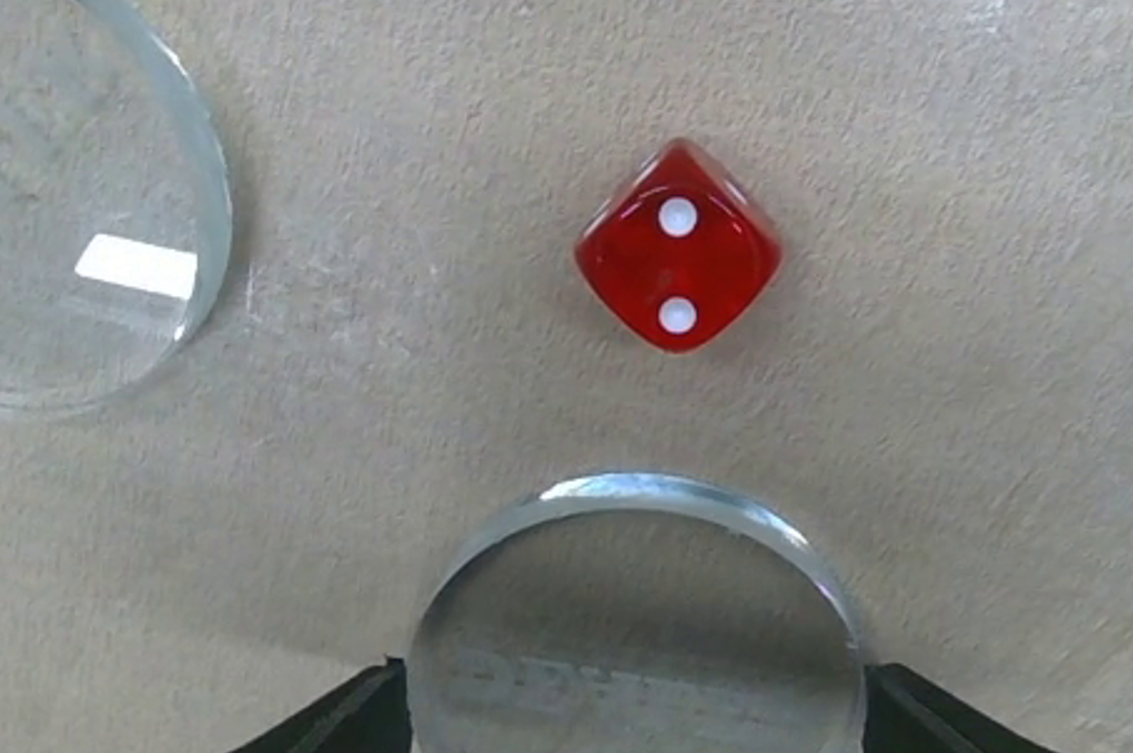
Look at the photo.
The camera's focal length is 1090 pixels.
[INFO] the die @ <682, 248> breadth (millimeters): 19
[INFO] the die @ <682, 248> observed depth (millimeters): 114
